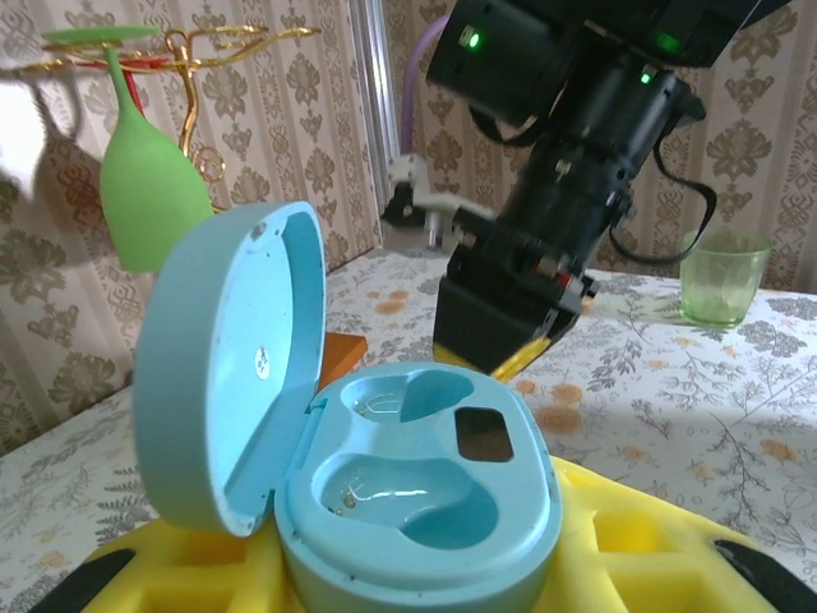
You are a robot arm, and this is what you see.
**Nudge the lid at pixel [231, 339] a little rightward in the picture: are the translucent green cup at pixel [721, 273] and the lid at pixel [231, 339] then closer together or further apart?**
closer together

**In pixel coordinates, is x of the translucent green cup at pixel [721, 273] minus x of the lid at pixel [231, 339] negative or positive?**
positive

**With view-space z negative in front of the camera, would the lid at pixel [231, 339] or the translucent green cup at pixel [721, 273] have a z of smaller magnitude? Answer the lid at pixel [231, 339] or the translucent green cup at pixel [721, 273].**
the lid

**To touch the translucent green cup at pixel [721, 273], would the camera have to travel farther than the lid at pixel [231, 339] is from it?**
yes

